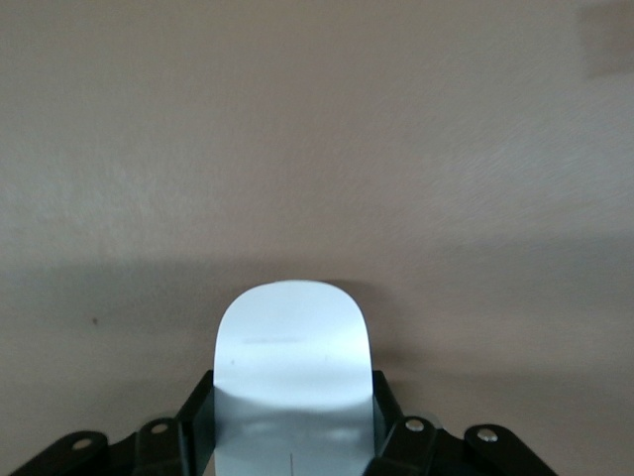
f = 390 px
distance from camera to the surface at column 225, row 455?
around 0.134 m

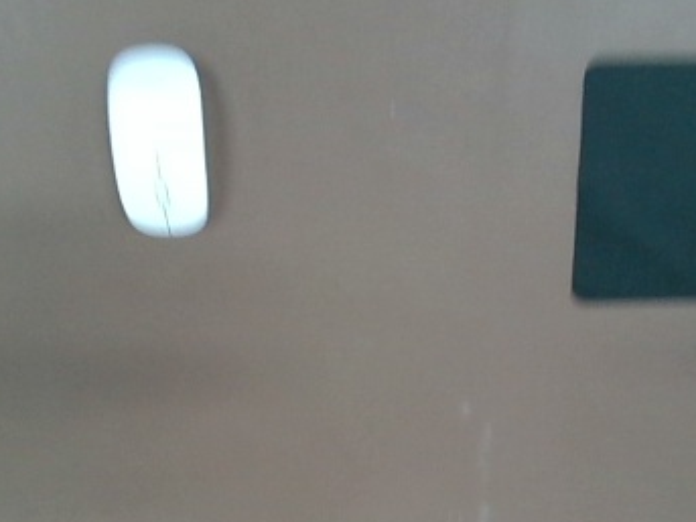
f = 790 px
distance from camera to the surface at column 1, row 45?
around 0.504 m

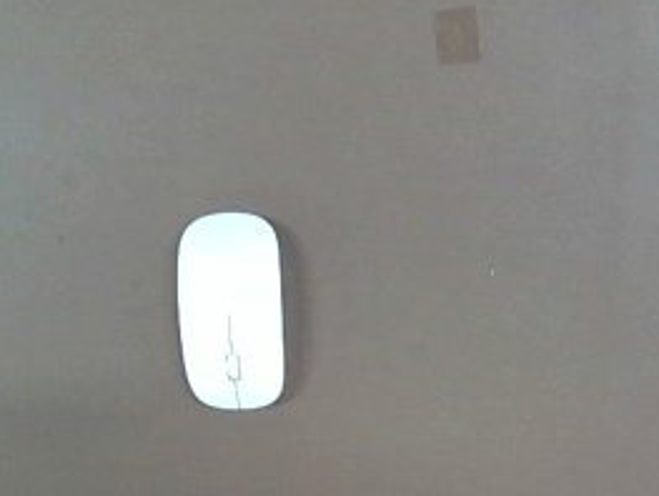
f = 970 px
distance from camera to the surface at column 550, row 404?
around 0.559 m

